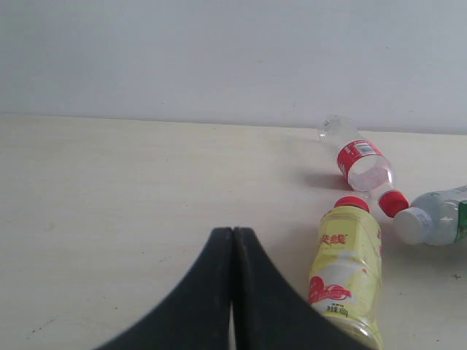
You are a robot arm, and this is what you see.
[INFO] the bottle at pixel (346, 267) vertical alignment error from the gripper's centerline, hand camera: Down 5 in.
[INFO] the bottle at pixel (346, 267) left or right of hand: Right.
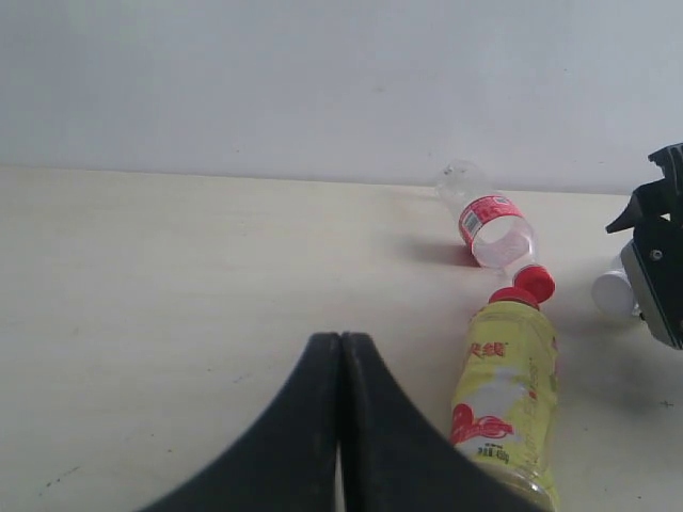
[INFO] the bottle at pixel (504, 404) vertical alignment error from the gripper's centerline, hand camera: Down 5 in.
[INFO] the bottle at pixel (504, 404) left or right of hand: Right.
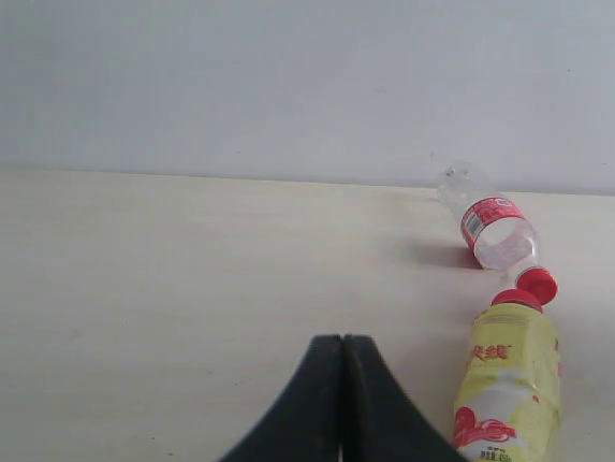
[INFO] the bottle at pixel (507, 408) vertical alignment error from the gripper's centerline, hand camera: Down 5 in.
[INFO] the bottle at pixel (507, 408) left or right of hand: Right.
